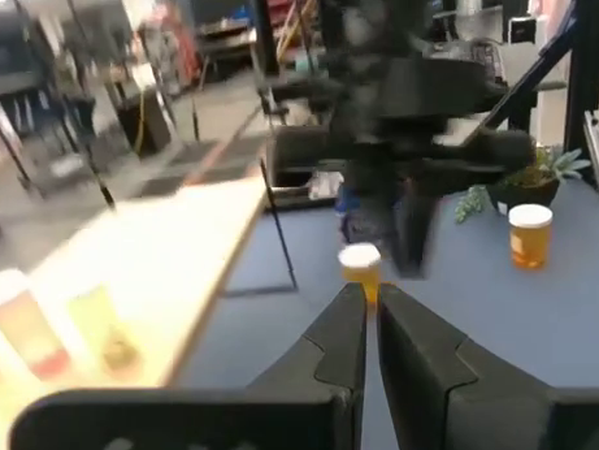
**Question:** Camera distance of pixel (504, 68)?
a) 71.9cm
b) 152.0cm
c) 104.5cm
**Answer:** c) 104.5cm

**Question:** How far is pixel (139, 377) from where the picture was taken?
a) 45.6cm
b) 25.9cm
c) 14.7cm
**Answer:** b) 25.9cm

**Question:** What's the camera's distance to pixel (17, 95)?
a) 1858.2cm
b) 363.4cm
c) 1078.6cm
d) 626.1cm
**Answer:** b) 363.4cm

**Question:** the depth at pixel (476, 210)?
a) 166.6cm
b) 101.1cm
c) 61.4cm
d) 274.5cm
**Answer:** c) 61.4cm

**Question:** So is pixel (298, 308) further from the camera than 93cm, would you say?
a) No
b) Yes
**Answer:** a) No

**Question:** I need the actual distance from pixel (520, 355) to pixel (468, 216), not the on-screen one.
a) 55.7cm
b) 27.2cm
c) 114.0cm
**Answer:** b) 27.2cm

